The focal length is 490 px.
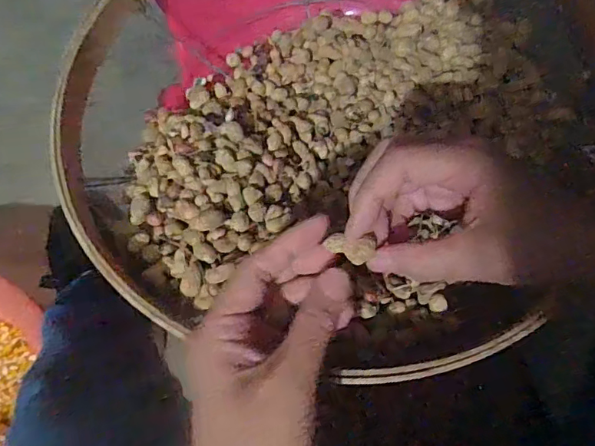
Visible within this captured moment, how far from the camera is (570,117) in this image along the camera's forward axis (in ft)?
1.288

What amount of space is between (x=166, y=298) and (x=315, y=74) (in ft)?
0.860

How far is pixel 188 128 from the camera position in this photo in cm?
42.4

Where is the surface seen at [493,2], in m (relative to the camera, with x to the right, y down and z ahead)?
(0.186, -0.208, 0.437)

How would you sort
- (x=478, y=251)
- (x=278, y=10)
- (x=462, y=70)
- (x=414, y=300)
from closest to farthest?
(x=478, y=251) → (x=414, y=300) → (x=462, y=70) → (x=278, y=10)

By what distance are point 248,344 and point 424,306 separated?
0.167 m

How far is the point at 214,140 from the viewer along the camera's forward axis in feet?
1.352

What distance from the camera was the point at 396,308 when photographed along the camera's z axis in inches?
14.30

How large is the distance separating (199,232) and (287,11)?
28.9 centimetres

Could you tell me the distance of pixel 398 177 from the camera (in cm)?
23.5

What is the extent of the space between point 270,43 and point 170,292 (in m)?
0.285

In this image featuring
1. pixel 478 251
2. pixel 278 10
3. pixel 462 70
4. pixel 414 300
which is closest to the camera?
pixel 478 251

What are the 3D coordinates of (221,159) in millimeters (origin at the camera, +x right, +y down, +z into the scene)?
(-59, -52, 400)

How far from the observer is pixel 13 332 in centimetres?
67.9

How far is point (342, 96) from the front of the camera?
18.44 inches

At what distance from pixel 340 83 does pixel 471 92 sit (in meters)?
0.125

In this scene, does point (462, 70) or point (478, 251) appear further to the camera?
point (462, 70)

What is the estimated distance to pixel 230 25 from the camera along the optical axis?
52.1 cm

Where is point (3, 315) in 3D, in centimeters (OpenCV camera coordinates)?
(-37.2, 11.5, 68.3)

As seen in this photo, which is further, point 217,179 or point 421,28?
point 421,28

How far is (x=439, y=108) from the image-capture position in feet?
1.485

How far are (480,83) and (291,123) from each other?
18.3 centimetres

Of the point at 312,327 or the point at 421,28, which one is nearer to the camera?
the point at 312,327
